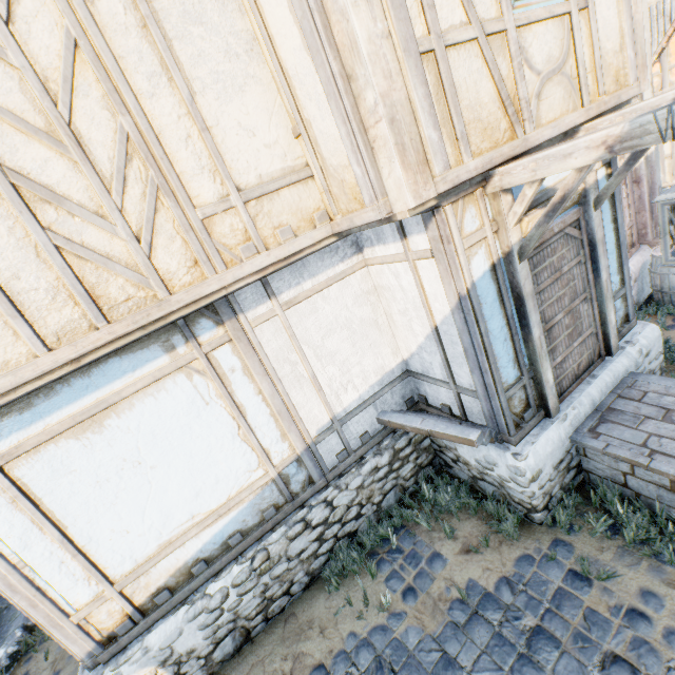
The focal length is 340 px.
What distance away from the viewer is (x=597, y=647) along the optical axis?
298 cm

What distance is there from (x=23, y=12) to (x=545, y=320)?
5.31 metres

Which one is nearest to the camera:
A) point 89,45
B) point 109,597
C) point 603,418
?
point 89,45

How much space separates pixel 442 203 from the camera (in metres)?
3.05

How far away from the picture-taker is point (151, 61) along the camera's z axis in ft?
8.95

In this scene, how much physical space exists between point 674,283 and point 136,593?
9.64 m

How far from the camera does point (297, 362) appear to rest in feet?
14.1

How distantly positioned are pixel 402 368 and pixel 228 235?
10.3 ft

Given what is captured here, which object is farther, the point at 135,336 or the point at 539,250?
the point at 539,250

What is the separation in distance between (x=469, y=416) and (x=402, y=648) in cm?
262

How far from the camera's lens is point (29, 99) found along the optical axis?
95.3 inches

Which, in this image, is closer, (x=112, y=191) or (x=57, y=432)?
(x=112, y=191)

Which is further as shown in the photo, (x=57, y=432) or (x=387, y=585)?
(x=387, y=585)

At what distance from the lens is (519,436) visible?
3990mm

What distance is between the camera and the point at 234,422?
13.1 ft

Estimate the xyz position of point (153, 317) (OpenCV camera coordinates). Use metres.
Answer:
(-1.59, -0.17, 2.91)

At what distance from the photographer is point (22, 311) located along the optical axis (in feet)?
8.35

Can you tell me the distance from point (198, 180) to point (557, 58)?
143 inches

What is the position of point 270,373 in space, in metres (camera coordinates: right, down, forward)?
(-0.81, 0.44, 4.10)

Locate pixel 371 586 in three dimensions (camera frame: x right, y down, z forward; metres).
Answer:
(0.43, 3.11, 4.21)

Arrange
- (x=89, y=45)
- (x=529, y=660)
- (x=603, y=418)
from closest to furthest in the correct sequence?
(x=89, y=45) < (x=529, y=660) < (x=603, y=418)

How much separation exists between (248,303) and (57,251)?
5.75ft

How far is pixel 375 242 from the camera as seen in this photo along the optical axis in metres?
4.16
